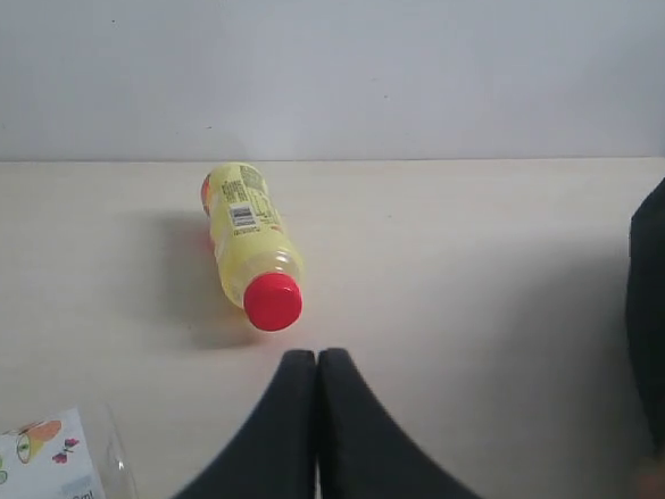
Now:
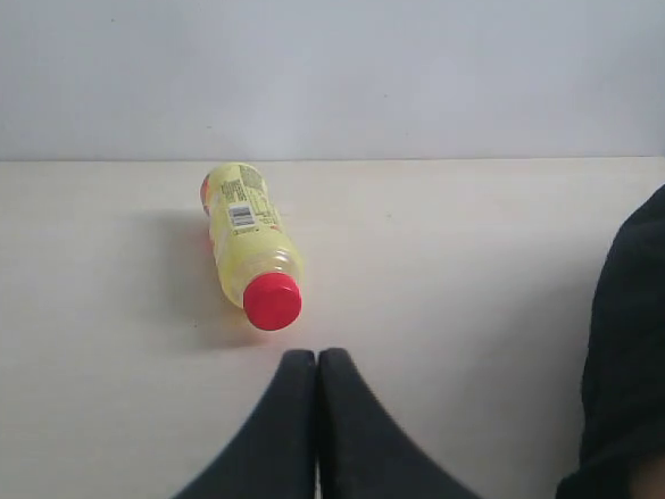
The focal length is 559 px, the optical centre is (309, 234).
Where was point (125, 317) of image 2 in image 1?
[125, 318]
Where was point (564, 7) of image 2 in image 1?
[565, 7]
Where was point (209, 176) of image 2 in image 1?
[210, 177]
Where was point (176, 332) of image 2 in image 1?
[176, 333]
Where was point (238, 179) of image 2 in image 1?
[238, 179]
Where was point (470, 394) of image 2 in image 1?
[472, 395]
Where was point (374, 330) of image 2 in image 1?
[375, 330]
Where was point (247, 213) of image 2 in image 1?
[248, 213]
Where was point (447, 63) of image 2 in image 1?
[448, 63]
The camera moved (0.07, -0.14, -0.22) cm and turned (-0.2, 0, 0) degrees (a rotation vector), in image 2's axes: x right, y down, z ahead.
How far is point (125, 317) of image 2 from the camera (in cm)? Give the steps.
Same point in image 1: (125, 318)
Lens distortion: small
Corrected for the turn = (125, 318) rotated by (0.2, 0, 0) degrees = (125, 316)
Disparity in y = 316 - 317 = -1 px, too small to triangulate
Estimated depth ~ 43.3 cm
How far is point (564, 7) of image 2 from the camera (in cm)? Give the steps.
Same point in image 1: (565, 7)
Lens distortion: small
Corrected for the turn = (565, 7) rotated by (0.2, 0, 0) degrees = (565, 5)
Disparity in y = 5 - 7 = -2 px, too small to triangulate
Estimated depth ~ 58.8 cm
